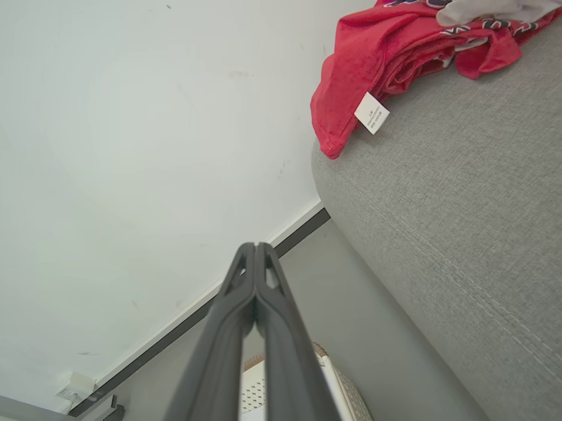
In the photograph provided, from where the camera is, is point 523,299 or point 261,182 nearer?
point 523,299

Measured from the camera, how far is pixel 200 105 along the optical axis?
1.960ft

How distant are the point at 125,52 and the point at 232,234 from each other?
17.97 inches

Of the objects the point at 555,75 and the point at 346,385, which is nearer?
the point at 555,75

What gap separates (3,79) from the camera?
0.482 meters

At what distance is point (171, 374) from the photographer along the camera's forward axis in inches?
31.24

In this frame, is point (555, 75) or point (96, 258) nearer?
point (555, 75)

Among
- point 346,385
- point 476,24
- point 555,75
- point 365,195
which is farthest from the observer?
point 346,385

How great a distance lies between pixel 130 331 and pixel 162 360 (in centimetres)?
14.4

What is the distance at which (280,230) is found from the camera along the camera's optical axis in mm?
791

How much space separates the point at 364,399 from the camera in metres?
0.466

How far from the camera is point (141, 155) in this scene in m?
0.609

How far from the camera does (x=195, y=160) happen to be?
0.645 m

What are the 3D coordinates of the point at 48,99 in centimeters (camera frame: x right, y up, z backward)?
(-44.6, 21.5, -51.8)

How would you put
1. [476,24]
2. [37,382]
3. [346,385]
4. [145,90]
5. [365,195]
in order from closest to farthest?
[476,24] → [365,195] → [346,385] → [145,90] → [37,382]

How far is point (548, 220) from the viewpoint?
163 mm

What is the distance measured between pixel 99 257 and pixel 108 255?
0.025 meters

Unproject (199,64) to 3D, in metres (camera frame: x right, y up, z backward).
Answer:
(-0.160, 0.284, -0.564)

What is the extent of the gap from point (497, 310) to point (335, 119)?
0.736 ft

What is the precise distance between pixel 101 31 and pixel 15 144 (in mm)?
288

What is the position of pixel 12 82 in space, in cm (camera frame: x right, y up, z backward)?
(-49.8, 24.0, -48.9)

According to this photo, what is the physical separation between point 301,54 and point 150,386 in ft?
3.290

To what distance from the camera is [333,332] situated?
0.581 m
